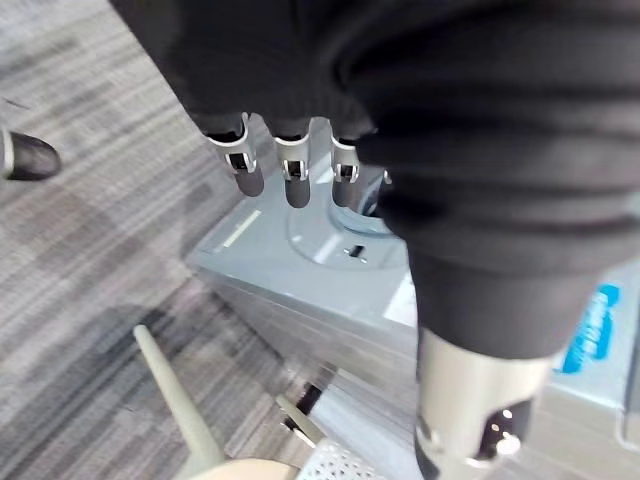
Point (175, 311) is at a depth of 0.617 meters.
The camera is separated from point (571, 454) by 0.211 meters.
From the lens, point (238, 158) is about 0.142 meters away.
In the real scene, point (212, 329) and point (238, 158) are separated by 0.608 meters, point to point.
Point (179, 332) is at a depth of 0.625 meters.
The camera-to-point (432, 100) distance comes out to 0.049 meters.
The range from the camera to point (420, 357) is 0.077 meters.
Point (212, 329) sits 0.669 meters from the camera.
